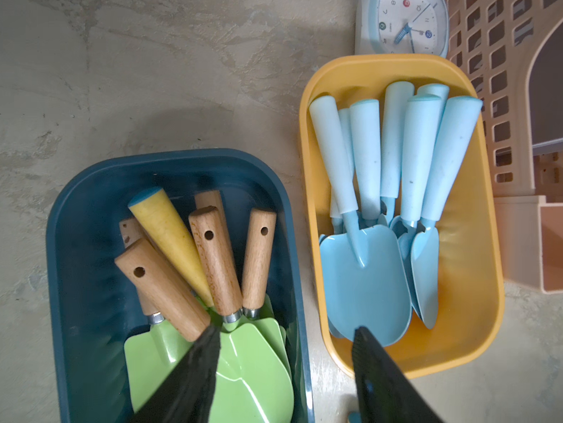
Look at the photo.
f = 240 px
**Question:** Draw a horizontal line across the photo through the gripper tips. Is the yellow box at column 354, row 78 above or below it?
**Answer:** Above

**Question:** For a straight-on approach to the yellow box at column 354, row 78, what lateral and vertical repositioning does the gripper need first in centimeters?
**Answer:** Right 5.3 centimetres; up 8.3 centimetres

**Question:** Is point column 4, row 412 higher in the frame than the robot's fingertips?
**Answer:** No

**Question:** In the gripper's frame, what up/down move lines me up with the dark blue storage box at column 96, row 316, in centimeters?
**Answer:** Down 6.9 centimetres

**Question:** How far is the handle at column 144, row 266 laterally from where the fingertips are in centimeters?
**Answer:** Left 9.5 centimetres

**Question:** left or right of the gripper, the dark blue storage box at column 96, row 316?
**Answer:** Left

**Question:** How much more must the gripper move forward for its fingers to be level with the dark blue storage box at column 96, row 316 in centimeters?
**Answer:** 6.5 centimetres

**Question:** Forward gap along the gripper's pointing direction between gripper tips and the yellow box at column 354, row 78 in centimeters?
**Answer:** 15.9 centimetres

